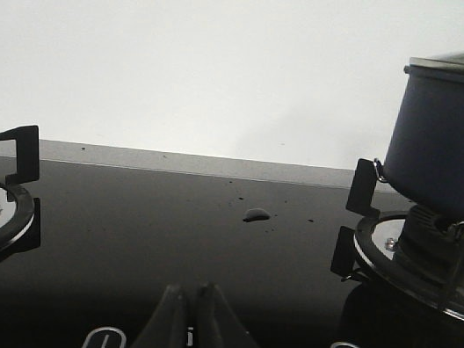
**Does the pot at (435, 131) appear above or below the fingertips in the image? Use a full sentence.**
The pot at (435, 131) appears above the fingertips in the image.

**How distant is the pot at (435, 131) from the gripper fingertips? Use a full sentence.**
The straight-line distance between the gripper tips and the pot at (435, 131) is 23.4 centimeters.

